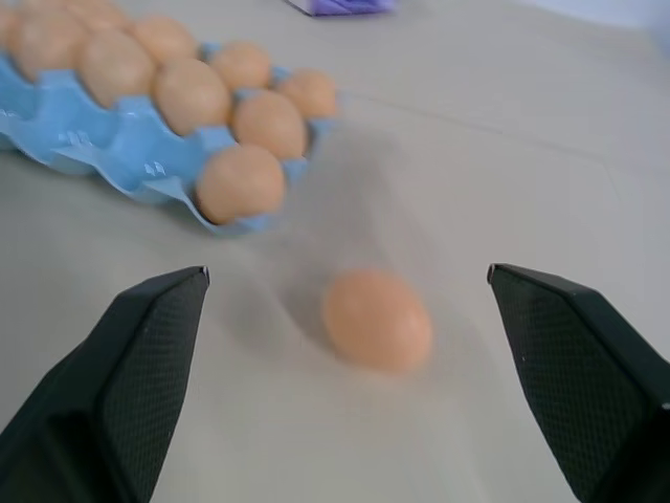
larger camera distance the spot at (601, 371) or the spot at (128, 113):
The spot at (128, 113)
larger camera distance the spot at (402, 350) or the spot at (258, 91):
The spot at (258, 91)
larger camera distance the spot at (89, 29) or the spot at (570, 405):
The spot at (89, 29)
